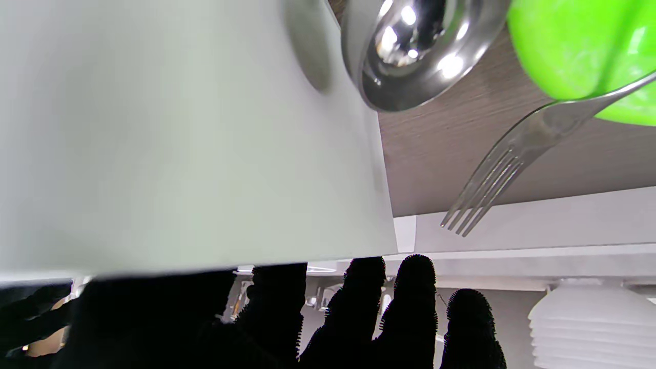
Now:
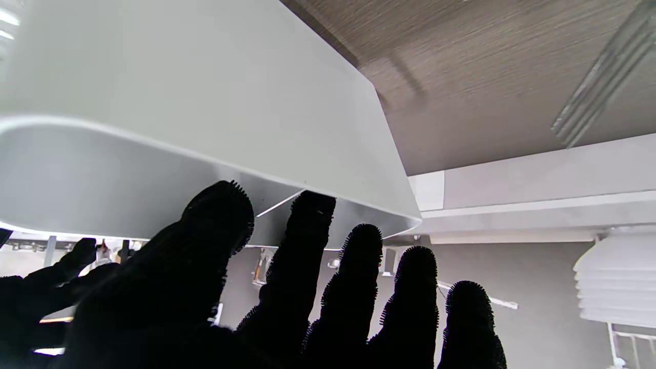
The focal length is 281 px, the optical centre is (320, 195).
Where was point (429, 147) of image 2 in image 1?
[398, 196]
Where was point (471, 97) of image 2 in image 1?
[428, 160]
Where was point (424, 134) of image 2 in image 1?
[392, 185]
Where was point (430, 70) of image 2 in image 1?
[389, 139]
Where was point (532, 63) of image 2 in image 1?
[474, 138]
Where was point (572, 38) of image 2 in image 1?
[503, 122]
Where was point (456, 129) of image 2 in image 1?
[420, 183]
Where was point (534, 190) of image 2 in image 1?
[494, 239]
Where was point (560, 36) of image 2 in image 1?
[493, 121]
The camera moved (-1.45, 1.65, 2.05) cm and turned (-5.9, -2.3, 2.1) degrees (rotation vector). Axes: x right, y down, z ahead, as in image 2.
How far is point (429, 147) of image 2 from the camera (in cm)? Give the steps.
Same point in image 1: (398, 196)
Lens distortion: small
With the camera's turn undone = (398, 196) rotated by (5.9, 2.3, -2.1) degrees = (410, 164)
Disparity in x = 410 − 429 = -19 px
Pixels from centre = 410 − 320 = 90 px
Depth = (focal length × move right − pixels from centre × move ahead) ÷ disparity = (281 × (-1.45) − 90 × 2.05) ÷ (-19) = (-407.45 − 184.5) ÷ (-19) = -591.95 ÷ (-19) = 31.2 cm
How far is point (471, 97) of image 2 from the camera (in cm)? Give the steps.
Same point in image 1: (428, 160)
Lens distortion: small
With the camera's turn undone = (428, 160) rotated by (5.9, 2.3, -2.1) degrees = (441, 125)
Disparity in x = 441 − 471 = -30 px
Pixels from centre = 441 − 320 = 121 px
Depth = (focal length × move right − pixels from centre × move ahead) ÷ disparity = (281 × (-1.45) − 121 × 2.05) ÷ (-30) = (-407.45 − 248.05) ÷ (-30) = -655.5 ÷ (-30) = 21.9 cm
